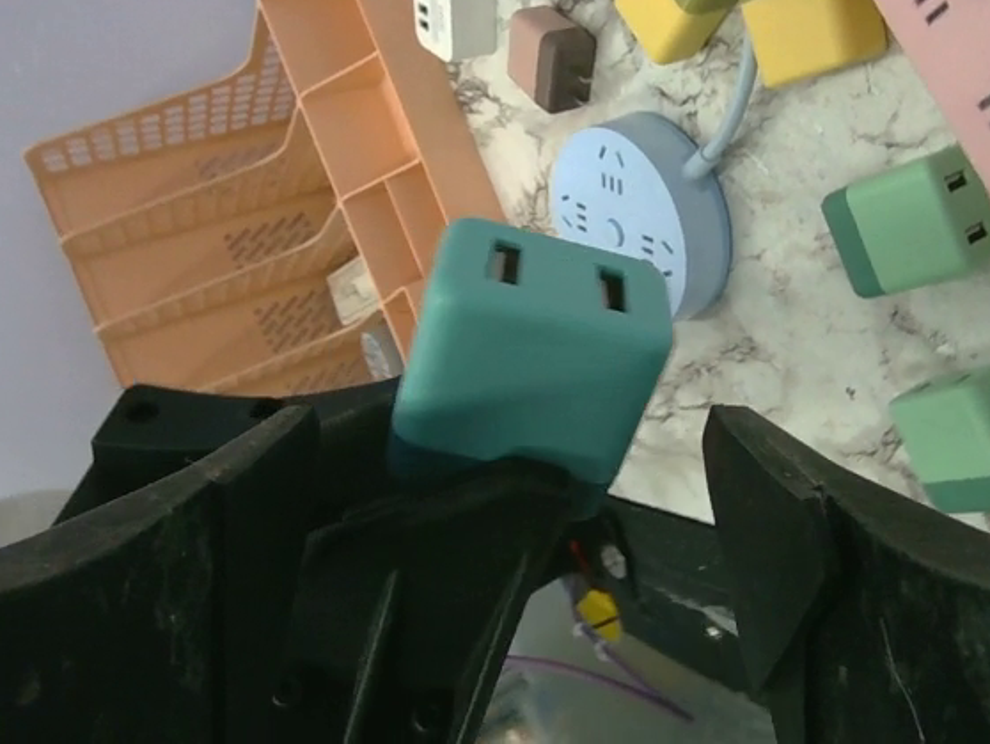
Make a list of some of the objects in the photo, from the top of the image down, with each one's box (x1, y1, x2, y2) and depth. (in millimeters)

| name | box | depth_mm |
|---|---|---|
| brown power adapter | [507, 5, 596, 114] | 386 |
| round blue power strip | [550, 112, 733, 320] | 370 |

